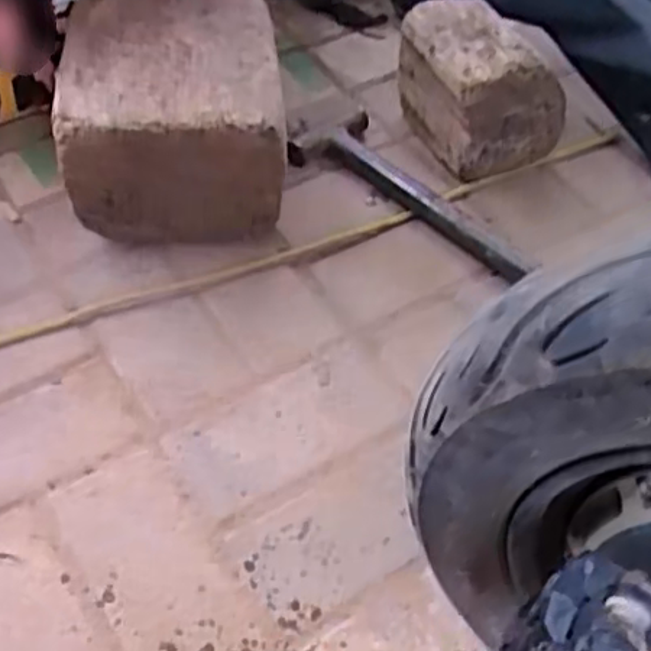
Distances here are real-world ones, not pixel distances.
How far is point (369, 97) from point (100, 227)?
0.34 m

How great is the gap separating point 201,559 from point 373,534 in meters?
0.13

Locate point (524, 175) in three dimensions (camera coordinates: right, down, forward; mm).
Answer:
(198, -149, 852)

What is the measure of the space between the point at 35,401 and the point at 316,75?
48.8 cm

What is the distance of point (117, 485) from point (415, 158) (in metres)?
0.46

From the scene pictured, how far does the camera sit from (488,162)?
2.670 feet

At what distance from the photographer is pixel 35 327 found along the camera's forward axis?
2.259ft

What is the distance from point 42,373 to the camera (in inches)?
26.39

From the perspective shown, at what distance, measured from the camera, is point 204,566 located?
58.3 cm

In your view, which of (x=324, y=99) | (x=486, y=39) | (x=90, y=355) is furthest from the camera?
(x=324, y=99)

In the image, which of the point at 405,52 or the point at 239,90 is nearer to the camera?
the point at 239,90

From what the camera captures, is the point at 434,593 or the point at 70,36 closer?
the point at 434,593

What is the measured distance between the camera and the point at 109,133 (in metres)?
0.65

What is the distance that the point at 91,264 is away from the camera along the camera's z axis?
0.73 metres

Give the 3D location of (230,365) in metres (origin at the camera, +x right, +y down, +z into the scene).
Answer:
(-0.081, 0.034, 0.689)

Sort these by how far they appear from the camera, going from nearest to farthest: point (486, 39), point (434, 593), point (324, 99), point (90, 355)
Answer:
1. point (434, 593)
2. point (90, 355)
3. point (486, 39)
4. point (324, 99)

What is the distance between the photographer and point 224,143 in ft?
2.23

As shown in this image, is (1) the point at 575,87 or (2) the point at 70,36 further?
(1) the point at 575,87

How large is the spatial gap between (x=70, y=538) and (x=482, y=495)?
335 millimetres

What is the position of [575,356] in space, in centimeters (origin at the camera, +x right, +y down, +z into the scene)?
(9.1, 1.2, 30.8)

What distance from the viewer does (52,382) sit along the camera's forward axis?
66.4 centimetres

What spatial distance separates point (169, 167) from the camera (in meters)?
0.69

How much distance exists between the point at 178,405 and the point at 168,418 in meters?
0.01
